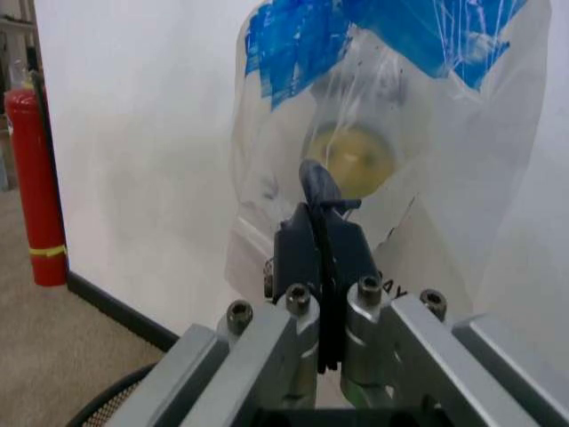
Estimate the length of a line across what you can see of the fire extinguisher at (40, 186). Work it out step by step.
Actual size ≈ 9.5 cm
Endpoints: (20, 190), (55, 184)
Apparent size = √((55 − 20)² + (190 − 184)²) = 36 px
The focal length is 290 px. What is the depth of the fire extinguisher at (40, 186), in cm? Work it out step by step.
Distance from the camera = focal length × actual size ÷ apparent size = 290 × 9.5 ÷ 36 = 76.5 cm
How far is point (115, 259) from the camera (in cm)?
72.6
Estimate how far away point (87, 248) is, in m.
0.774
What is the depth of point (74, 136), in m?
0.711
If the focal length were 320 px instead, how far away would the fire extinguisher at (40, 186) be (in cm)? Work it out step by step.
Distance from the camera = focal length × actual size ÷ apparent size = 320 × 9.5 ÷ 36 = 84.4 cm
